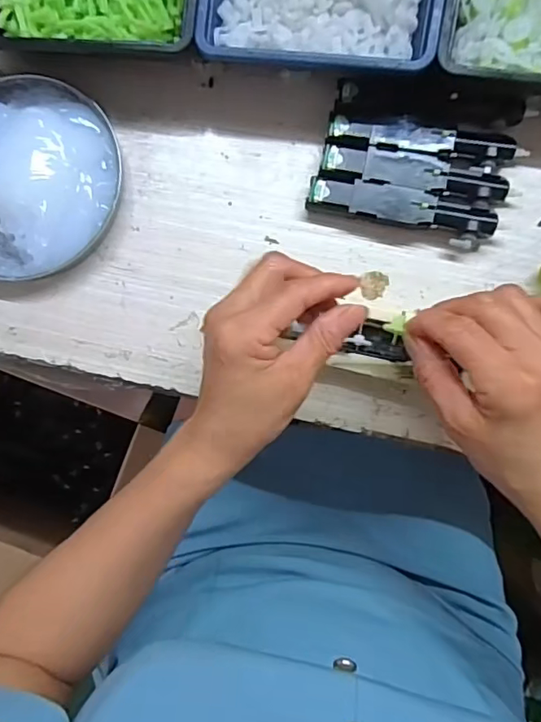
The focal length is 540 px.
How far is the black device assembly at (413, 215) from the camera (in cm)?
35.8
